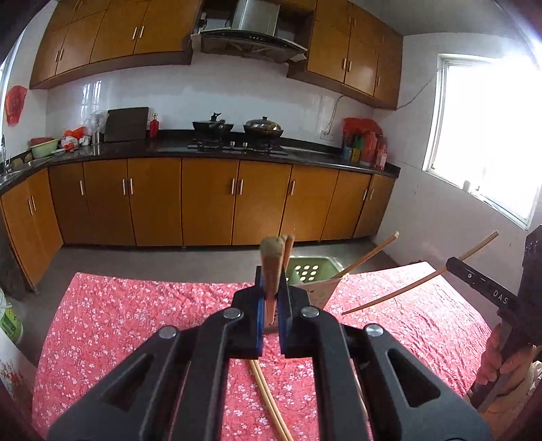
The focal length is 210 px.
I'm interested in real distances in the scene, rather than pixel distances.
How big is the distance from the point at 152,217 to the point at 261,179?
810mm

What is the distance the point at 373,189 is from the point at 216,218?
1.41 metres

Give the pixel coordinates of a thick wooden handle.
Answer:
(271,267)

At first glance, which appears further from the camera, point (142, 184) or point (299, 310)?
point (142, 184)

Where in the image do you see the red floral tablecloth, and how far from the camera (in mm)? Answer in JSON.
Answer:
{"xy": [135, 322], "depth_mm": 308}

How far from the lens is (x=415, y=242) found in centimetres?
160.0

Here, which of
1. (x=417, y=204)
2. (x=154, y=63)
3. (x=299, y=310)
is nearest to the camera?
(x=299, y=310)

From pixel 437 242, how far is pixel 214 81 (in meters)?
2.37

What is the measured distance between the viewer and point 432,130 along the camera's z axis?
4.311ft

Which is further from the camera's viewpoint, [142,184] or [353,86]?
[353,86]

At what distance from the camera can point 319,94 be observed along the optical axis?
175.4cm

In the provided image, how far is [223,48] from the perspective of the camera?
1.19 meters

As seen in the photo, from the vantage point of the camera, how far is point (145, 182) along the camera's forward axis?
3.810ft

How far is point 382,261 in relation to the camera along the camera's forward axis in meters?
1.80

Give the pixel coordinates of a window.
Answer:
(488, 135)

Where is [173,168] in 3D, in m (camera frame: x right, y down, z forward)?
(-0.611, -0.334, 1.190)

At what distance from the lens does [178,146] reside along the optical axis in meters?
1.28

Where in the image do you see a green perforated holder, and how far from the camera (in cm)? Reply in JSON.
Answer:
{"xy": [310, 269], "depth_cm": 37.8}

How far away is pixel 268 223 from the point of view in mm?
1603

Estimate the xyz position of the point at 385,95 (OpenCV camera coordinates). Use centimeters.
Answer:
(113.7, -124.1, 155.0)

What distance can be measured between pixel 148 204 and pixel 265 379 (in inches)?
51.84

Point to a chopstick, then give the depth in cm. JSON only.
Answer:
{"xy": [369, 254], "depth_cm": 29.8}
